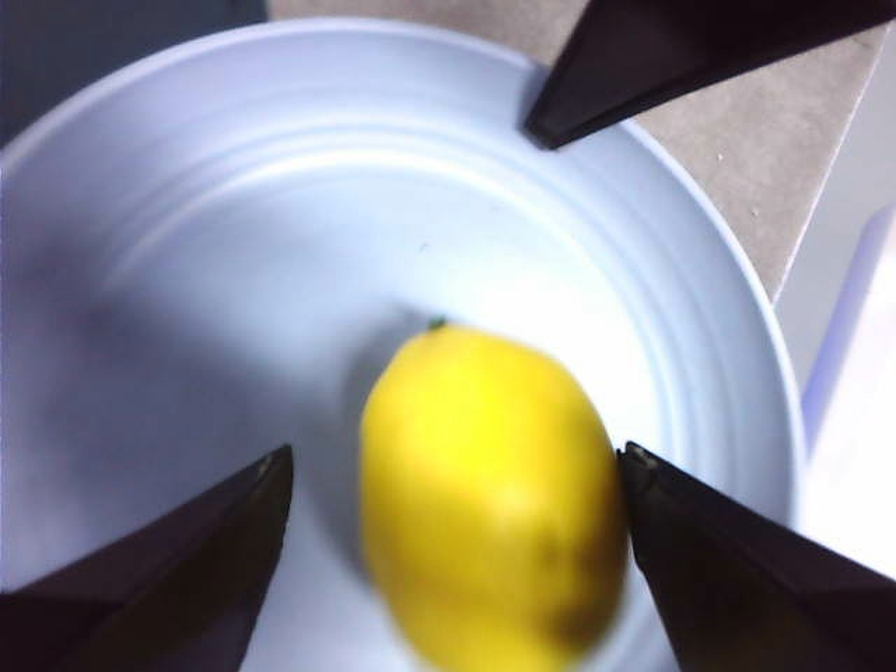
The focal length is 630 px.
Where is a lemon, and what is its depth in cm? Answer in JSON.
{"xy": [493, 521], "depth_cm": 11.3}
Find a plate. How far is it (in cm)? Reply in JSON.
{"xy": [254, 209], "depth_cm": 19.3}
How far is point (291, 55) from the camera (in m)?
0.177
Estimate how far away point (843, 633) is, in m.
0.068
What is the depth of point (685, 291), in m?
0.192
